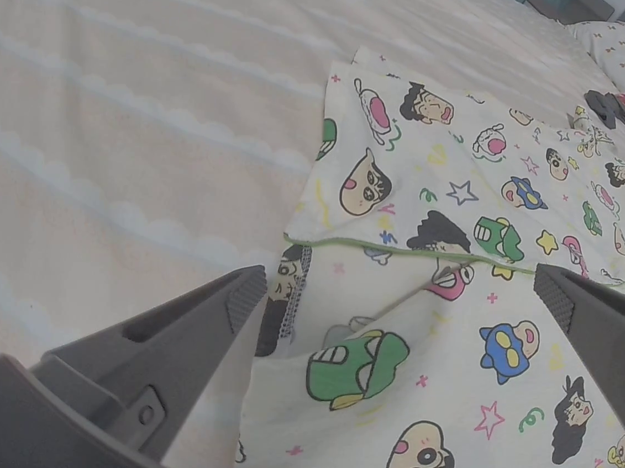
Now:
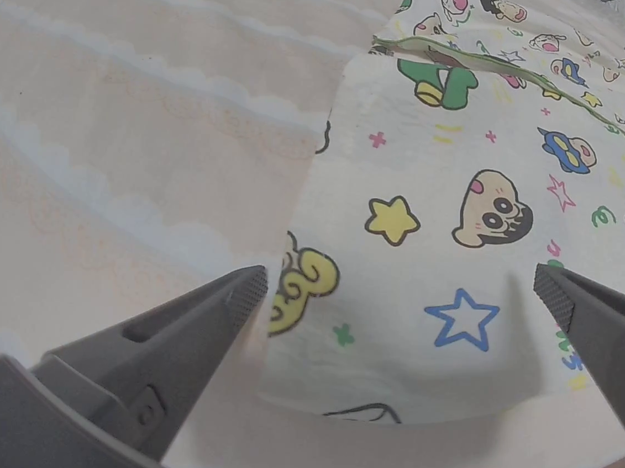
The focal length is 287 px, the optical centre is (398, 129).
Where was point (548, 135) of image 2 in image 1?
[490, 335]
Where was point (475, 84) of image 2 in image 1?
[406, 346]
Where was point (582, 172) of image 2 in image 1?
[520, 372]
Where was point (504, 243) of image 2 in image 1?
out of view
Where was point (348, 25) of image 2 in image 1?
[255, 197]
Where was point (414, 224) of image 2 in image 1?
out of view
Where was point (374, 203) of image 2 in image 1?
out of view
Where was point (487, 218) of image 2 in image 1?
out of view
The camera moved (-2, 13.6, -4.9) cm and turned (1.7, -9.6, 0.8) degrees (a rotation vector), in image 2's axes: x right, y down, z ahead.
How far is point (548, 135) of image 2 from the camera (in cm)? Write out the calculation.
Match in image 1: (490, 335)
Lens distortion: too large to triangulate
Estimated depth: about 18.8 cm
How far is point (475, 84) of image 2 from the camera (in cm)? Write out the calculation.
Match in image 1: (406, 346)
Lens distortion: too large to triangulate
Estimated depth: about 16.2 cm
